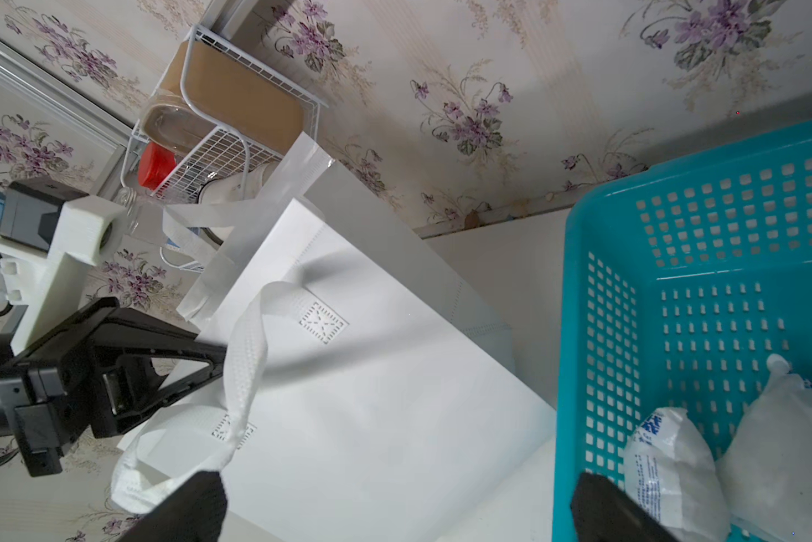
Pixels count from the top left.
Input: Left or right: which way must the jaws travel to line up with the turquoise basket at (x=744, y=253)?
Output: Right.
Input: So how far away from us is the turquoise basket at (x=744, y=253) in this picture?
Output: 30.3 centimeters.
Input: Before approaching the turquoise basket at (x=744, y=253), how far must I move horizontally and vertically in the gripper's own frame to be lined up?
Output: 28.5 centimeters to the right; 2.9 centimeters down.
